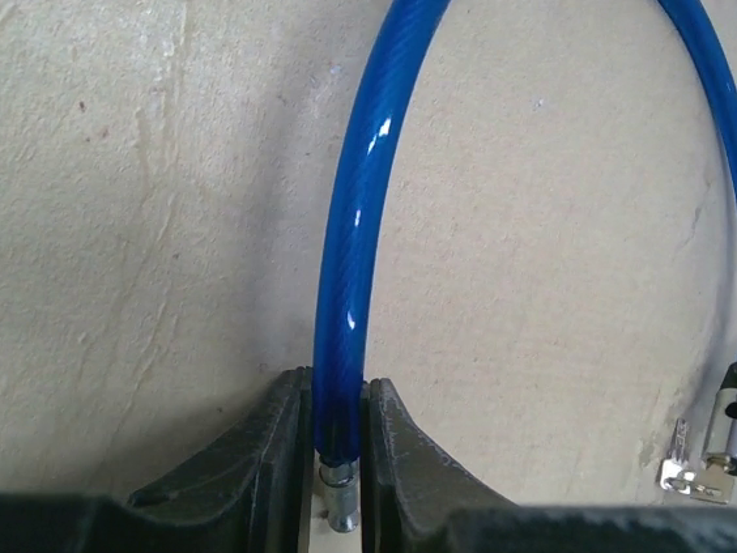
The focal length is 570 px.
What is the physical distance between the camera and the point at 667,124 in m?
0.274

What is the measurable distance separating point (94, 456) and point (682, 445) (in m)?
0.315

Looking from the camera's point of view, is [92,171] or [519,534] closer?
[519,534]

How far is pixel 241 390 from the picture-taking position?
5.66 inches

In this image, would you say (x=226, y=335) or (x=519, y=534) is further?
(x=226, y=335)

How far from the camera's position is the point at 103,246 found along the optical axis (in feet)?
0.397

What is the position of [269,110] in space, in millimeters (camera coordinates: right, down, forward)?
(-25, -42, 143)

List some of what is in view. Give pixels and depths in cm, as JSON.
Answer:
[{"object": "tiny silvery key", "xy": [695, 476], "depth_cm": 32.1}]

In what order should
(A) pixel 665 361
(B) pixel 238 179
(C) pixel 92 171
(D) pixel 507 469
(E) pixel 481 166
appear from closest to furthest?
(C) pixel 92 171
(B) pixel 238 179
(E) pixel 481 166
(D) pixel 507 469
(A) pixel 665 361

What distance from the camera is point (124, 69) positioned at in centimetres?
12.1

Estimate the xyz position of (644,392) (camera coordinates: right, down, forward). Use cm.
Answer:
(14.0, 5.9, 28.2)

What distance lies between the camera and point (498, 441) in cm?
21.1

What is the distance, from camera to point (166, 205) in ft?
0.423

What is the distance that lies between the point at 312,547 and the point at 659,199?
22.7cm

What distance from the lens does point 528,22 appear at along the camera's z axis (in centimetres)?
20.3

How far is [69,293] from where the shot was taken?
11.8cm

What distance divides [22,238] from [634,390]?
0.266 m

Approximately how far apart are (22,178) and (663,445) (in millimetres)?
318
